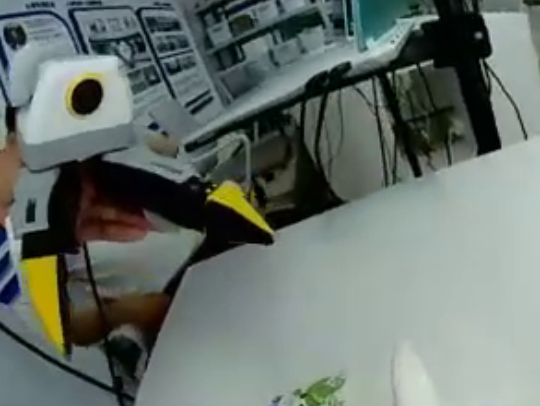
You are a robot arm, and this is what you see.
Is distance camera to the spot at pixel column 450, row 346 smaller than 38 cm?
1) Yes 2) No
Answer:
1) Yes
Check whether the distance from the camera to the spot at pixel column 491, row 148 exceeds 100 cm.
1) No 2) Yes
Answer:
1) No
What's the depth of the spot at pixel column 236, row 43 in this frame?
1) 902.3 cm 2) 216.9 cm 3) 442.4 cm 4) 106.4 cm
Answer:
3) 442.4 cm
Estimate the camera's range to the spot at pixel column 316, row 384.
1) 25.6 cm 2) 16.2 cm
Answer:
2) 16.2 cm
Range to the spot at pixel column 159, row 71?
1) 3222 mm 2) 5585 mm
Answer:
1) 3222 mm
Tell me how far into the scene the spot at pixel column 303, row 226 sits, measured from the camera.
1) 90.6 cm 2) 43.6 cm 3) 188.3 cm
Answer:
2) 43.6 cm
